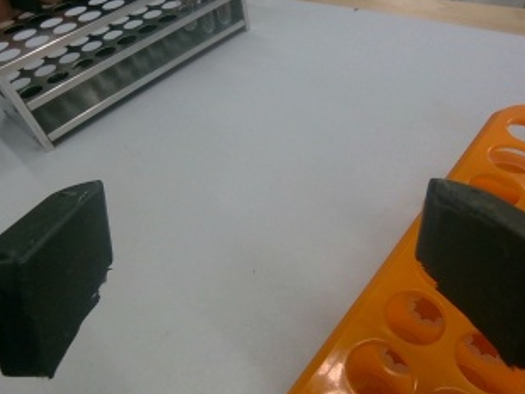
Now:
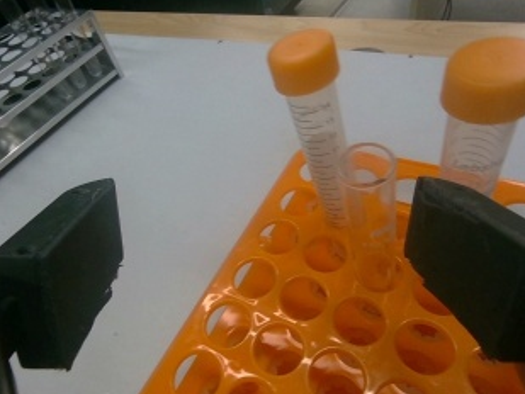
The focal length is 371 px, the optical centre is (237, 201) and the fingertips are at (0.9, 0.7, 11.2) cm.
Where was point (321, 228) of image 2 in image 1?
out of view
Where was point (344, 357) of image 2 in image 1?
out of view
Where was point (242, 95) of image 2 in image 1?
[385, 62]
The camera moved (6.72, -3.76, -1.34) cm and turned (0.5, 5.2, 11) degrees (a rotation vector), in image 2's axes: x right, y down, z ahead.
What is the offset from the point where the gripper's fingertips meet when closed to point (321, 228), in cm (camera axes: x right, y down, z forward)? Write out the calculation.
Match in image 1: out of view, so can't triangulate
Estimated depth ~ 16.6 cm
Right of the camera = (x - centre x) * depth / focal length = (321 - 237) * 16.6 / 371 = 3.8 cm
Down from the camera = (y - centre y) * depth / focal length = (228 - 201) * 16.6 / 371 = 1.2 cm
From the fingertips = (right, down, depth) - fingertips = (3.8, 1.2, 16.6) - (0.9, 0.7, 11.2) = (2.9, 0.5, 5.4) cm
Would closing now pinch that exact spot? no
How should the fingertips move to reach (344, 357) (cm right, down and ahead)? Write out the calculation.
Match in image 1: out of view, so can't triangulate
Estimated depth ~ 13.0 cm
Right of the camera = (x - centre x) * depth / focal length = (344 - 237) * 13.0 / 371 = 3.7 cm
Down from the camera = (y - centre y) * depth / focal length = (357 - 201) * 13.0 / 371 = 5.5 cm
From the fingertips = (right, down, depth) - fingertips = (3.7, 5.5, 13.0) - (0.9, 0.7, 11.2) = (2.8, 4.8, 1.8) cm
Would closing now pinch that exact spot? no
